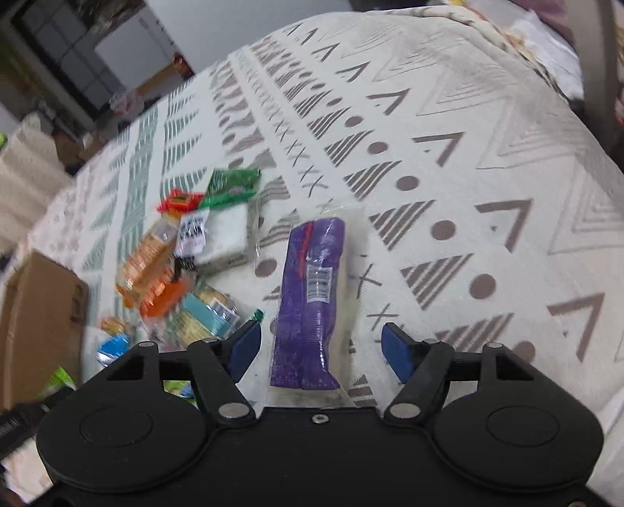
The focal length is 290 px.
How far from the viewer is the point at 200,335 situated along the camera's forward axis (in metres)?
0.183

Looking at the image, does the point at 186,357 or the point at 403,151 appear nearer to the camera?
the point at 186,357

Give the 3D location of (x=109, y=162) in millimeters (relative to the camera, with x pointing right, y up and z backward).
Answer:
(-433, 194, -462)

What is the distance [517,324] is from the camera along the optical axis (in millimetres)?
133

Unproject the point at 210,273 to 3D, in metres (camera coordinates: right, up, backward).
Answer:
(-0.088, -0.014, -0.223)

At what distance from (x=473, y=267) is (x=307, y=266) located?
10.0 centimetres

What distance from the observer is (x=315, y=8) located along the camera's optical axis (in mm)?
1085

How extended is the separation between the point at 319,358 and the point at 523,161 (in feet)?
0.652

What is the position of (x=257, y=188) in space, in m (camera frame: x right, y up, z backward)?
(-0.056, 0.062, -0.256)

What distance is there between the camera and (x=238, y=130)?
1.041 ft

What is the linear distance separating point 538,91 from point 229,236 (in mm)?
298

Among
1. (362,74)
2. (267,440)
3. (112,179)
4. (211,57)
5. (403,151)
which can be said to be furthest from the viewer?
(211,57)

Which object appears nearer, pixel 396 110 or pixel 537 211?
pixel 537 211

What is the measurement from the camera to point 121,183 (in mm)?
388

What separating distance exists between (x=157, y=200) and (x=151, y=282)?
0.124m

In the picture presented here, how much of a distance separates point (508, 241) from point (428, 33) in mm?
263

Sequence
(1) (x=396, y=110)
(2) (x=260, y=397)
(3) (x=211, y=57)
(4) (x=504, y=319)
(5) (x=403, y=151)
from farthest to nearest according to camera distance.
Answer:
(3) (x=211, y=57) → (1) (x=396, y=110) → (5) (x=403, y=151) → (2) (x=260, y=397) → (4) (x=504, y=319)

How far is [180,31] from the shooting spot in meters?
0.954

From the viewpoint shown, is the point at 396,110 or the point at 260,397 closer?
the point at 260,397

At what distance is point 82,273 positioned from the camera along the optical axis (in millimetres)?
314

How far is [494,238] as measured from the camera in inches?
6.36

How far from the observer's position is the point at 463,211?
0.584 ft

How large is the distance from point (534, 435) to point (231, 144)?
13.70 inches
